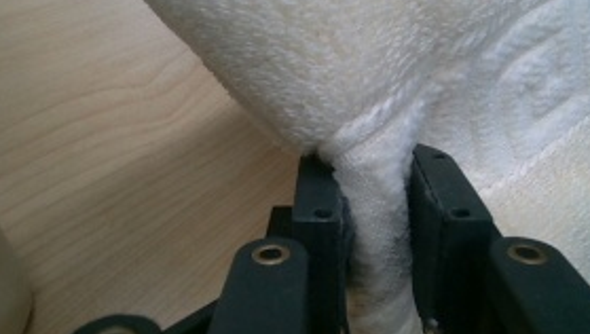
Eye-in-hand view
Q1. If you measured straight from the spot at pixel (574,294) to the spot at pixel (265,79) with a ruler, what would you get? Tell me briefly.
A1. Around 6.3 cm, point to point.

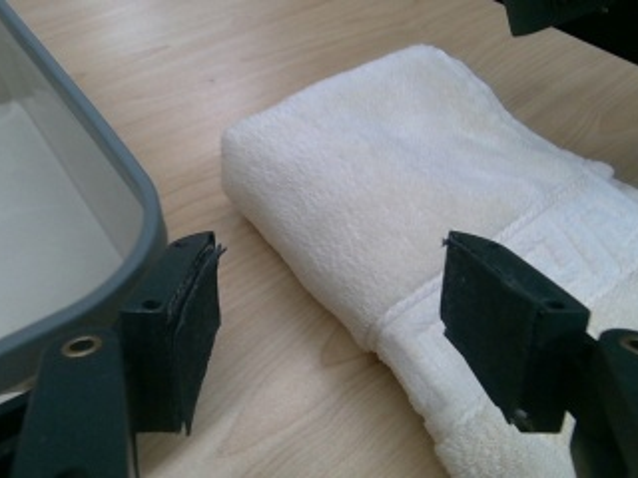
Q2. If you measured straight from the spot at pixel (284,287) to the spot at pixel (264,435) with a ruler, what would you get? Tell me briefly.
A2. Around 7.1 cm, point to point.

